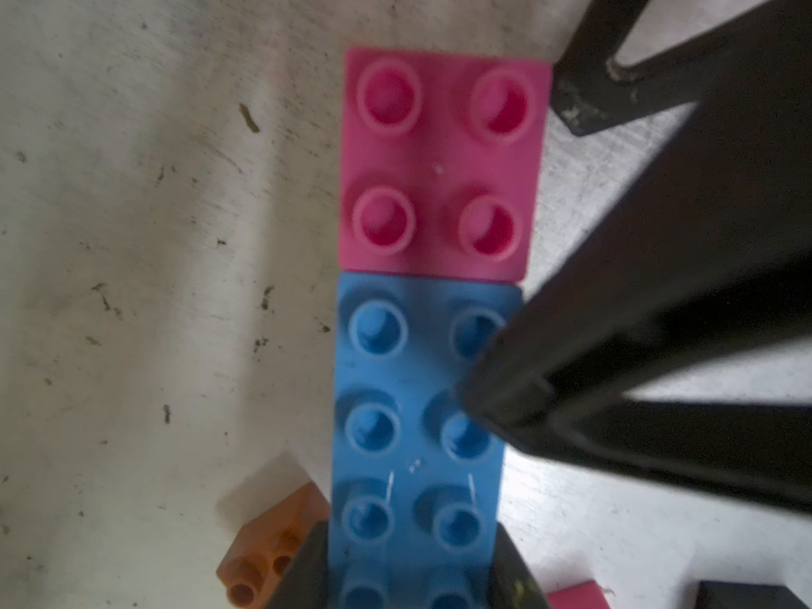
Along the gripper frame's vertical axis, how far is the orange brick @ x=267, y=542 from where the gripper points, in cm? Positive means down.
2.3

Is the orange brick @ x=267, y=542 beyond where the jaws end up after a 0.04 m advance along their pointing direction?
No

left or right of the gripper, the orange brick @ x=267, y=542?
left

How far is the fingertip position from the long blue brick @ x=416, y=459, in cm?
3.2

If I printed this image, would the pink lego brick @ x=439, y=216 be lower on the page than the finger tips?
No

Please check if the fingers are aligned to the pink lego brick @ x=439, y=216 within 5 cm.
No

